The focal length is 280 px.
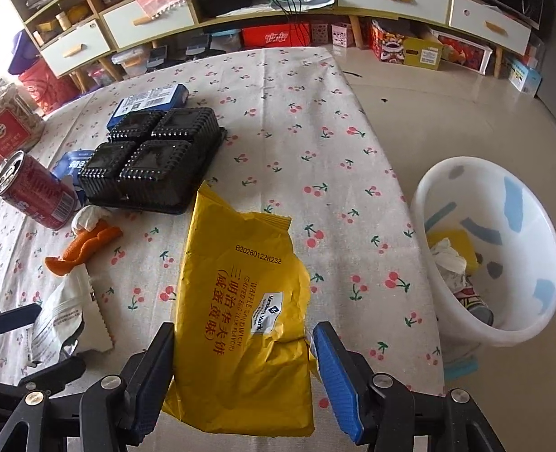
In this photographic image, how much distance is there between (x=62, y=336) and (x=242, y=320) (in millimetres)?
143

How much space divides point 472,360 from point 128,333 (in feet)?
1.399

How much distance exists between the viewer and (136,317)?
0.173 m

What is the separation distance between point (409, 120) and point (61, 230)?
0.862 m

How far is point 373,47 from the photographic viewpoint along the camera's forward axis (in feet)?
3.125

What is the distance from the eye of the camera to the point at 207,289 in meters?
0.114

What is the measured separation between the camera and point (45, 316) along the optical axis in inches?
5.95

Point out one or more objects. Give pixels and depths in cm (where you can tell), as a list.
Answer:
- white trash bin (490, 251)
- red label (6, 124)
- yellow snack bag (246, 296): 12.0 cm

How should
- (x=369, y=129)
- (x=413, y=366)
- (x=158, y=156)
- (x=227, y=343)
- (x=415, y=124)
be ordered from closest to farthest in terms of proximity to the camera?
1. (x=227, y=343)
2. (x=413, y=366)
3. (x=158, y=156)
4. (x=369, y=129)
5. (x=415, y=124)

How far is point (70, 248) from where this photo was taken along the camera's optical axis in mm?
191

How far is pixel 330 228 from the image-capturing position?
198mm

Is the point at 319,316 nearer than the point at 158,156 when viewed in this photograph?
Yes

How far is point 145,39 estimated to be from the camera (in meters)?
0.887

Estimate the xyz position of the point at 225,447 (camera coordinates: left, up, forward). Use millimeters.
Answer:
(27, -128, 123)

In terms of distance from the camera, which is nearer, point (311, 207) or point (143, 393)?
point (143, 393)

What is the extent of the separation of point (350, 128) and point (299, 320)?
0.208 m

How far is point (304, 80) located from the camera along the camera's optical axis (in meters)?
0.306

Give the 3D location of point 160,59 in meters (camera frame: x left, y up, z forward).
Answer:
(0.450, 0.697, 0.915)
